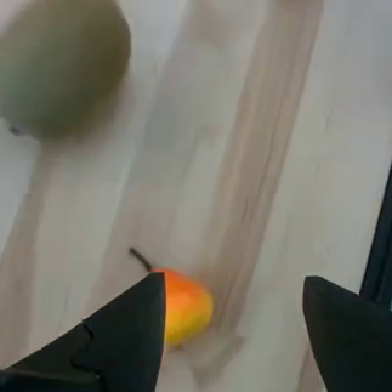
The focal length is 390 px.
You point straight at the brown-green kiwi @ [57, 63] after moving 67 mm to the left and 62 mm up.
For the tool tip to get to the small orange-yellow fruit @ [177, 307], move it 21 mm to the left, 45 mm down and 63 mm forward.
The approach-axis offset between the TCP and the brown-green kiwi @ [57, 63] is 71 mm.
